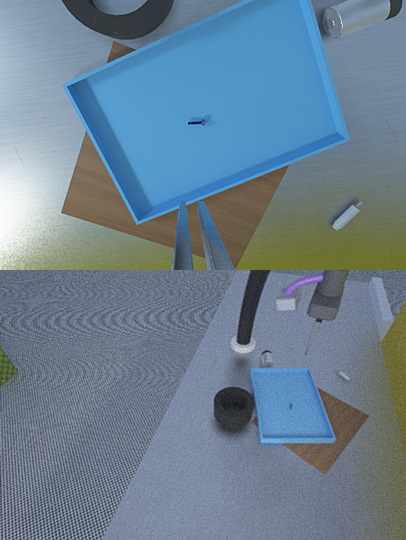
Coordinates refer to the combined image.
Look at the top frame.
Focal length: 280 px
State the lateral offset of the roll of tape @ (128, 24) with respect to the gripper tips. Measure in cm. Left 4.8cm.
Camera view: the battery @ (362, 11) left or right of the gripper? Right.
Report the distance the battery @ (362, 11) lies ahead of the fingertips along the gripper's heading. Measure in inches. 7.4in.
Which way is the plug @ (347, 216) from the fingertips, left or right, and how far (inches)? Right 8.8in.
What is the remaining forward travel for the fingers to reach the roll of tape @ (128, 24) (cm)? 17.1cm.
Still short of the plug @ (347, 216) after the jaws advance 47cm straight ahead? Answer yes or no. No.
